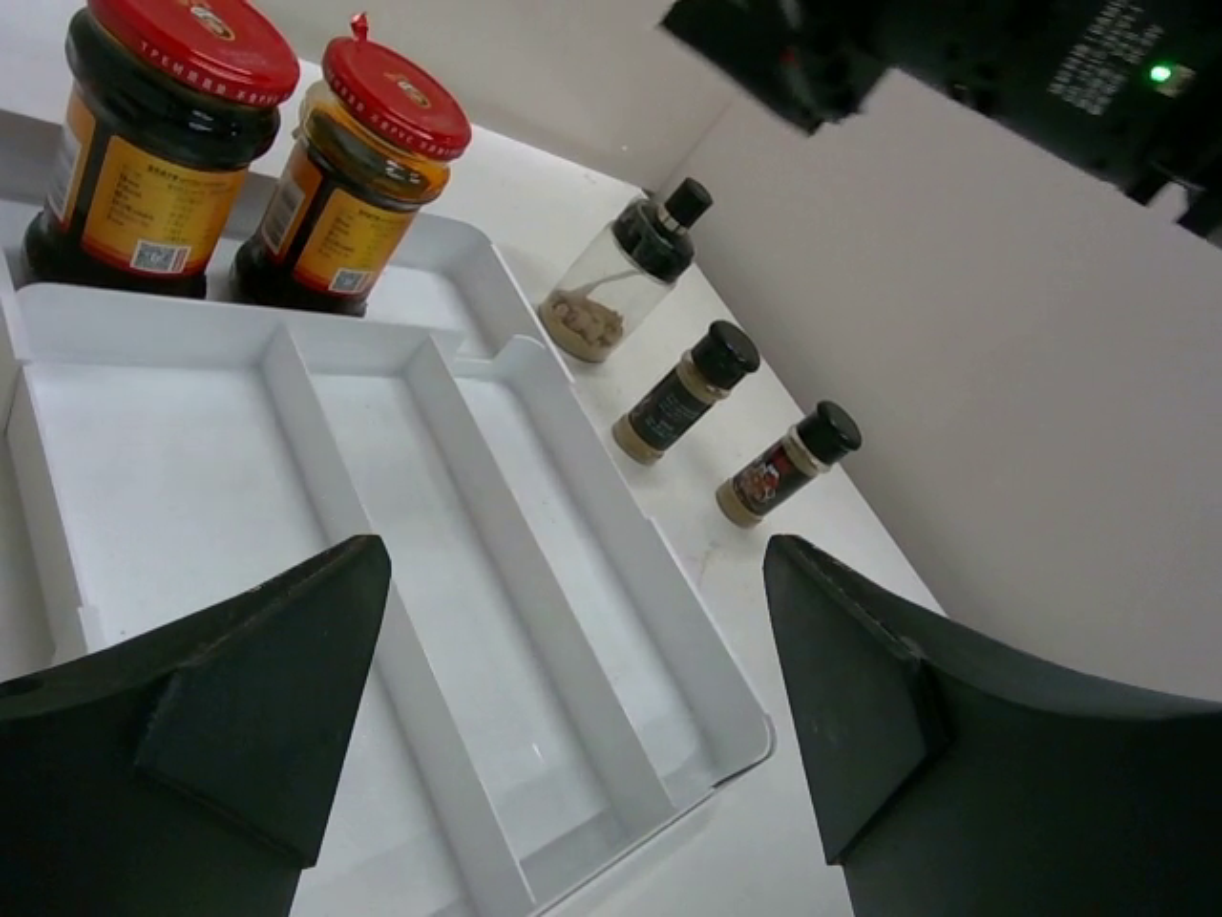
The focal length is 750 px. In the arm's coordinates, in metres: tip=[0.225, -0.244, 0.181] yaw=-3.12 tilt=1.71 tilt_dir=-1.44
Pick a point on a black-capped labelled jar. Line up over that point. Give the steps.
Black-capped labelled jar: pixel (825, 438)
Spot straight below the gripper: (272, 838)
Offset right in the image ≈ 0.243 m
Offset up in the image ≈ 0.288 m
Image right, in the arm's axes = (cos(yaw), sin(yaw)) = (cos(-3.12), sin(-3.12)) = (-1.000, -0.022)
Image up, in the arm's axes = (-sin(yaw), cos(yaw)) = (0.022, -1.000)
Move = offset right · image right + offset up · image up = 0.243 · (-1.000, -0.022) + 0.288 · (0.022, -1.000) = (-0.237, -0.293) m
Target = tip + move = (0.225, -0.244) + (-0.237, -0.293) = (-0.012, -0.537) m
Length of the move = √((-0.237)² + (-0.293)²) = 0.377 m
Lined up before moving (within 0.02 m)? 0.377 ≥ 0.02, so no
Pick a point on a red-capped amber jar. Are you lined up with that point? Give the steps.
Red-capped amber jar: pixel (384, 132)
Spot straight below the gripper: (272, 838)
Offset right in the image ≈ -0.076 m (measured parallel to the ground, though from here the point appears right of the landing spot)
Offset up in the image ≈ 0.207 m
Image right, in the arm's axes = (cos(yaw), sin(yaw)) = (cos(-3.12), sin(-3.12)) = (-1.000, -0.022)
Image up, in the arm's axes = (-sin(yaw), cos(yaw)) = (0.022, -1.000)
Move = offset right · image right + offset up · image up = -0.076 · (-1.000, -0.022) + 0.207 · (0.022, -1.000) = (0.081, -0.205) m
Target = tip + move = (0.225, -0.244) + (0.081, -0.205) = (0.306, -0.449) m
Length of the move = √(0.081² + (-0.205)²) = 0.220 m
Lined up (within 0.02 m)? 0.220 ≥ 0.02, so no
